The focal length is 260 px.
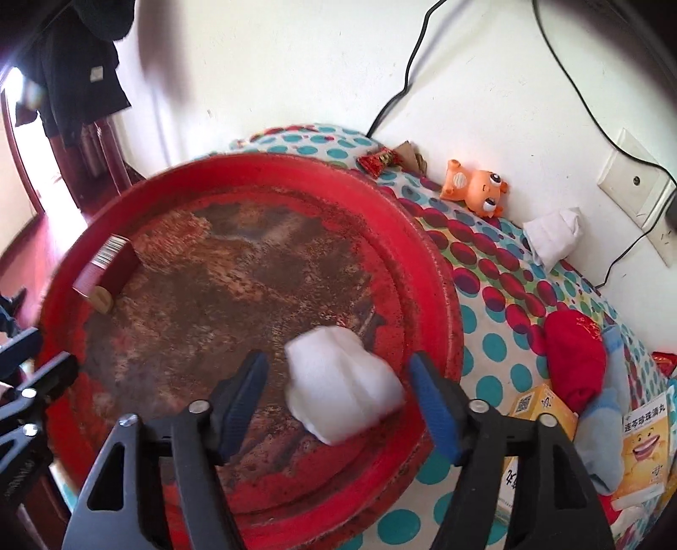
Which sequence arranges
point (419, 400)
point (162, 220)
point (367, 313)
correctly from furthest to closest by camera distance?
1. point (162, 220)
2. point (367, 313)
3. point (419, 400)

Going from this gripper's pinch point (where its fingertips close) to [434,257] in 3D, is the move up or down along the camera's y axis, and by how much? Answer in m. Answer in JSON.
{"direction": "up", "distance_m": 0.056}

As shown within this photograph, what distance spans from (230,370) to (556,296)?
1.023 feet

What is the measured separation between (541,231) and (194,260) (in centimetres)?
34.4

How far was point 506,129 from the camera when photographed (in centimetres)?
20.6

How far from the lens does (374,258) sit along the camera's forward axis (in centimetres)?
21.0

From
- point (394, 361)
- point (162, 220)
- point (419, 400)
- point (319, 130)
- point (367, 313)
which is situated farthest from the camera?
point (319, 130)

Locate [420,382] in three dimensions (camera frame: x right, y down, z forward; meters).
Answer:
(0.034, 0.039, 0.100)

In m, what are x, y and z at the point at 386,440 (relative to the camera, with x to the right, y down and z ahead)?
(0.027, 0.085, 0.126)

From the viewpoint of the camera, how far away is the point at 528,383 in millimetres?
153

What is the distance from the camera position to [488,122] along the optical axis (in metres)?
0.214

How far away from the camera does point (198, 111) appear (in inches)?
19.34

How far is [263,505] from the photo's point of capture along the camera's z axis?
0.099 m

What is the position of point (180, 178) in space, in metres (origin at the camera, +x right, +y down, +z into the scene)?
(-0.166, -0.115, 0.222)

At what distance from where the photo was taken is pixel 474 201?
253mm

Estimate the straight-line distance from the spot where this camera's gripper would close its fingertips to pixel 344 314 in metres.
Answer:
0.051

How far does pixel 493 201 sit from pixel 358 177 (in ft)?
0.516

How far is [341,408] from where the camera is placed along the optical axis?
10.8 cm

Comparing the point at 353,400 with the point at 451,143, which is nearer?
the point at 353,400

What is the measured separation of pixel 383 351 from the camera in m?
0.162

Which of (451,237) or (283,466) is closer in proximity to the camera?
(283,466)

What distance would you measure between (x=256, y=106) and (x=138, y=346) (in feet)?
1.523

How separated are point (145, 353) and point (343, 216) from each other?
0.202 m

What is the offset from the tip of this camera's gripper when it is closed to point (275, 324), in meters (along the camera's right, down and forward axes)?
(-0.042, -0.012, 0.039)

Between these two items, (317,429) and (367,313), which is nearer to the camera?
(317,429)

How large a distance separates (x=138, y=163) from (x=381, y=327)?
1.728 m

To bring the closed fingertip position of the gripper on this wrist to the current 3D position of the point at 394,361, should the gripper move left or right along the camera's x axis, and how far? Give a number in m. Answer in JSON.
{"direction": "right", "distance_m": 0.035}
